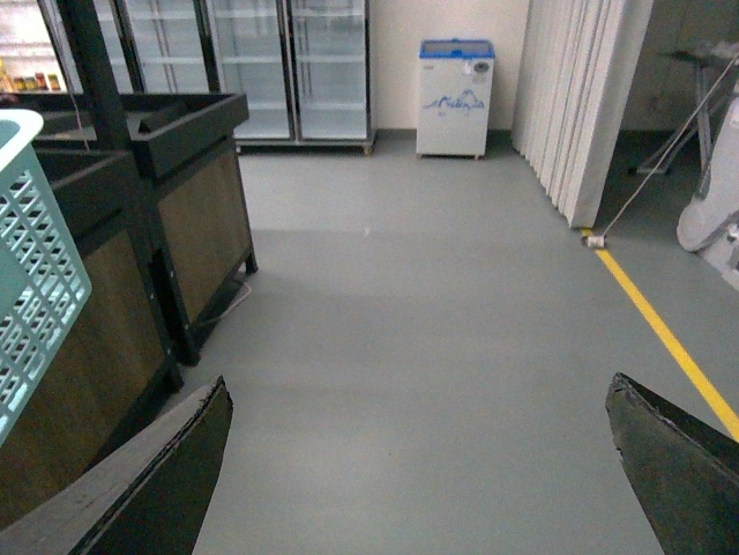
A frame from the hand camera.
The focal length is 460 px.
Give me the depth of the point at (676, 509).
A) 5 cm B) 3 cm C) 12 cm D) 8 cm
D
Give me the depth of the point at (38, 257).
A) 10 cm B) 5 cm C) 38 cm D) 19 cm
C
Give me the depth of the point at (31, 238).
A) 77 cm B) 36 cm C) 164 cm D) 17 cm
B
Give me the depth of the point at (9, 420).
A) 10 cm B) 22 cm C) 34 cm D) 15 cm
C
